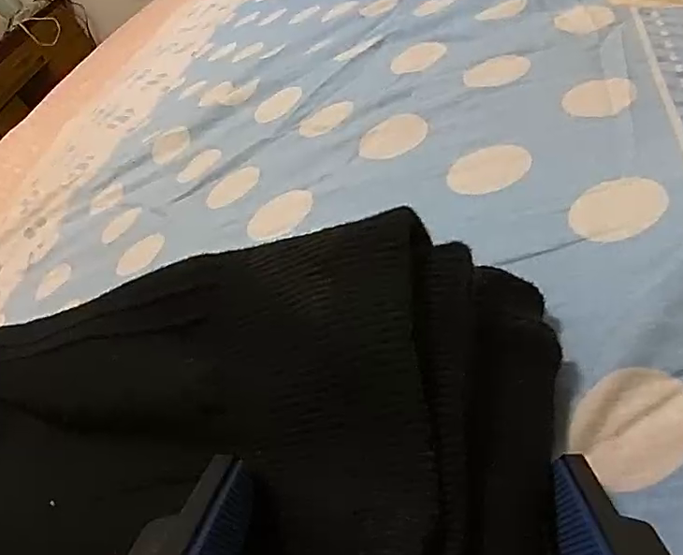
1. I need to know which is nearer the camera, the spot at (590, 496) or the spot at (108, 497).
the spot at (590, 496)
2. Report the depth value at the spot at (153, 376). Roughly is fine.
14 cm
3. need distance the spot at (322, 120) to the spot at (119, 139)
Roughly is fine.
24 cm
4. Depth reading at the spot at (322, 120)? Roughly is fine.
29 cm
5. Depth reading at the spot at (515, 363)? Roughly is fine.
12 cm
